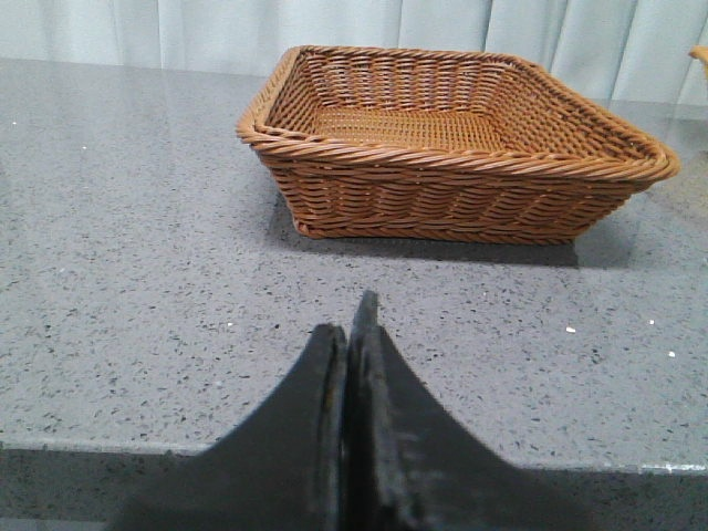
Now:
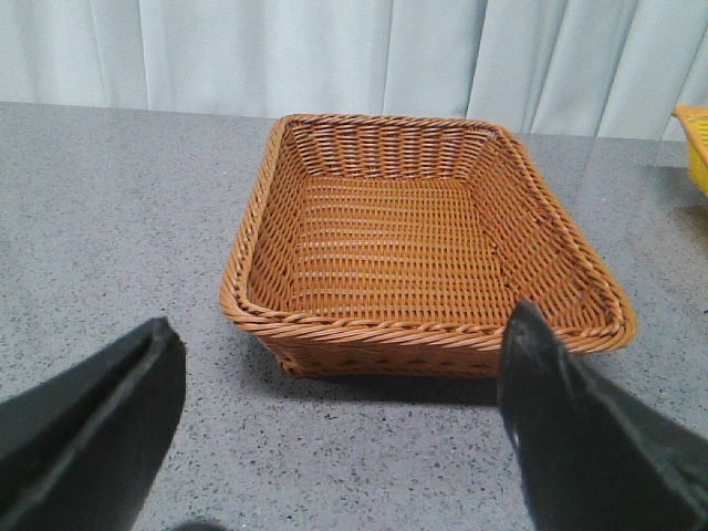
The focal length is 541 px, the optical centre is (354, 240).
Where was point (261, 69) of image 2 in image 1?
[275, 26]
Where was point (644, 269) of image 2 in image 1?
[673, 181]
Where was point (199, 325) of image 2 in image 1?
[211, 201]
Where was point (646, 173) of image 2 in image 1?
[665, 124]
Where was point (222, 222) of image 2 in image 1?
[235, 138]
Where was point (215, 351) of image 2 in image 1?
[228, 218]
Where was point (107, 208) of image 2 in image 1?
[118, 125]
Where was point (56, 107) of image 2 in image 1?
[70, 64]
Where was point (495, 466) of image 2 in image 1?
[532, 305]
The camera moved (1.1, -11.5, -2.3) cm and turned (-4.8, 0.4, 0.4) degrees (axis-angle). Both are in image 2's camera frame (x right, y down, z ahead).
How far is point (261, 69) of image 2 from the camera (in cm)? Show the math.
Same point in image 1: (275, 26)
Lens distortion: small
With the camera's turn undone = (275, 26) rotated by (4.8, -0.4, -0.4) degrees = (266, -28)
Shift in y = -28 − 69 = -97 px
Pixels from centre = -28 − 240 = -268 px
Depth = (focal length × move down − pixels from centre × move ahead) ÷ shift = (541 × (-11.5) − (-268) × (-2.3)) ÷ (-97) = (-6221.5 − 616.4) ÷ (-97) = -6837.9 ÷ (-97) = 70.5 cm
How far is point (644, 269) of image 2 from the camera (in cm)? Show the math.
Same point in image 1: (673, 181)
Lens distortion: small
With the camera's turn undone = (673, 181) rotated by (4.8, -0.4, -0.4) degrees = (671, 133)
Shift in y = 133 − 269 = -136 px
Pixels from centre = 133 − 240 = -107 px
Depth = (focal length × move down − pixels from centre × move ahead) ÷ shift = (541 × (-11.5) − (-107) × (-2.3)) ÷ (-136) = (-6221.5 − 246.1) ÷ (-136) = -6467.6 ÷ (-136) = 47.6 cm
